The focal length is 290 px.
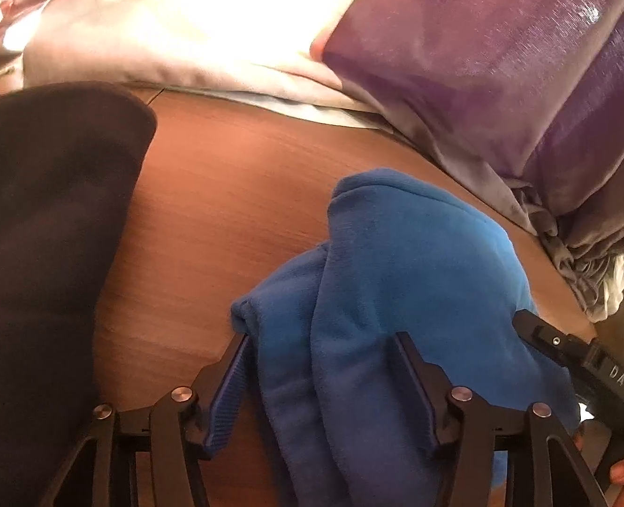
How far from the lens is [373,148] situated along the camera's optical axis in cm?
26.8

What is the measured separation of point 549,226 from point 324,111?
0.46m

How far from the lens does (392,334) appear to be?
11.4 centimetres

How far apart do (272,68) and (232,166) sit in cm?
12.7

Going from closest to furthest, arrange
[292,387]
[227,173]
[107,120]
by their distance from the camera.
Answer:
[107,120] → [292,387] → [227,173]

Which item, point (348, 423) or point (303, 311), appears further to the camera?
point (303, 311)

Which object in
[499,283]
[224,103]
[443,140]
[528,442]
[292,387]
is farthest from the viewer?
[443,140]

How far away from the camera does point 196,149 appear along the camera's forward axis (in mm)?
163

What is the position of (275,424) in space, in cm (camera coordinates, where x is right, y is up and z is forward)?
(-1.4, -6.4, 9.4)

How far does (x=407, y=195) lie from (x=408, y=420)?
97mm

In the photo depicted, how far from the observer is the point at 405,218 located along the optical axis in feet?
0.41

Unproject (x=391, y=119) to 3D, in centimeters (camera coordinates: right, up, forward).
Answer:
(8.6, 14.8, 28.3)

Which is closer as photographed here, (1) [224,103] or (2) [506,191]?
(1) [224,103]

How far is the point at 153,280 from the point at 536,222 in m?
0.56

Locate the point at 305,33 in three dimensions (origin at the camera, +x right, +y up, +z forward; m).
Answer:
(-0.008, 0.207, 0.212)

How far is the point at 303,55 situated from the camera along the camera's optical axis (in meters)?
0.23

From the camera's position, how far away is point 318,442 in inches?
3.59

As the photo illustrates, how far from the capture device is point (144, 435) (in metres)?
0.06

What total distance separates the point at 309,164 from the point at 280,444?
17.8cm

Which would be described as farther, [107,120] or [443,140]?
[443,140]

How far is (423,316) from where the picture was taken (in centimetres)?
12.1

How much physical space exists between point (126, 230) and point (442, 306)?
15.4cm

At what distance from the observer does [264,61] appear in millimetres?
215
